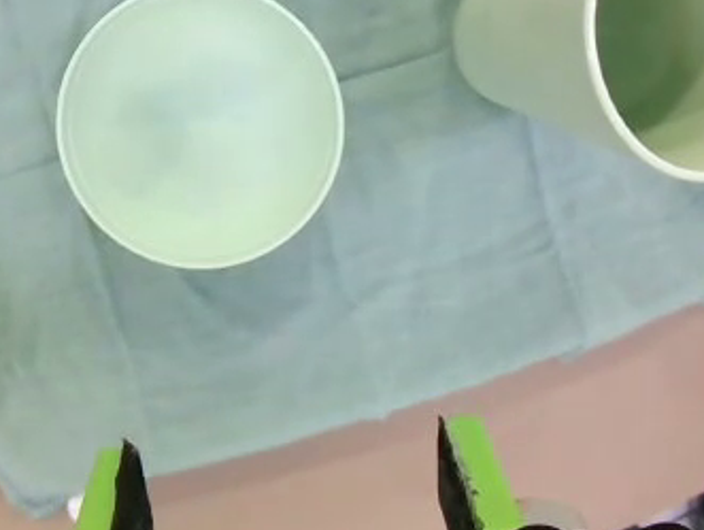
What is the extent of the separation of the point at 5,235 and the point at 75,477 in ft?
0.423

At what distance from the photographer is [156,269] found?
35.6 centimetres

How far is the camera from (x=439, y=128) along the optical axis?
36.1 centimetres

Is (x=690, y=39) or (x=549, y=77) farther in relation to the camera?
(x=690, y=39)

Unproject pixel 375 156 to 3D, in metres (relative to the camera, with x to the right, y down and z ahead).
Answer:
(0.011, -0.050, 0.360)

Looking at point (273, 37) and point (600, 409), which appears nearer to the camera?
point (273, 37)

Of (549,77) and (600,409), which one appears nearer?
(549,77)

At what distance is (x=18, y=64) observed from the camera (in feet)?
1.046

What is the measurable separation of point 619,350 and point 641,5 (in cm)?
20.4

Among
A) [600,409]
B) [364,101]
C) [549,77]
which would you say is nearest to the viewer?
[549,77]

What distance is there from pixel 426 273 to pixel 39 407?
20.2cm

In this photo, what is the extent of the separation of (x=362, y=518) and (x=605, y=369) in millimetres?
158

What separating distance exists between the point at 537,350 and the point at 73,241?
23.2 cm

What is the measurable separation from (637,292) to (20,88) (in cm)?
32.0

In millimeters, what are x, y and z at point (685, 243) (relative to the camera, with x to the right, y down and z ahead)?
(177, -8, 383)

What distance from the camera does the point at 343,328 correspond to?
37.4cm

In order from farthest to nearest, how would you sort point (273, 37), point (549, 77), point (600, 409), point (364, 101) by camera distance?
point (600, 409) > point (364, 101) > point (273, 37) > point (549, 77)

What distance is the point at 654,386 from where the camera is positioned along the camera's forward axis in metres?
0.430

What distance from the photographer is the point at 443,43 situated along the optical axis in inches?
13.72

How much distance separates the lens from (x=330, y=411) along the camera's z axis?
37.4cm

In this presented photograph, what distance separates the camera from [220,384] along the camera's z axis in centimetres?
37.0

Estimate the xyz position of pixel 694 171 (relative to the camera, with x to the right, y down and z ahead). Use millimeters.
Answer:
(103, -25, 215)

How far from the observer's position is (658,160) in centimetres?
21.1
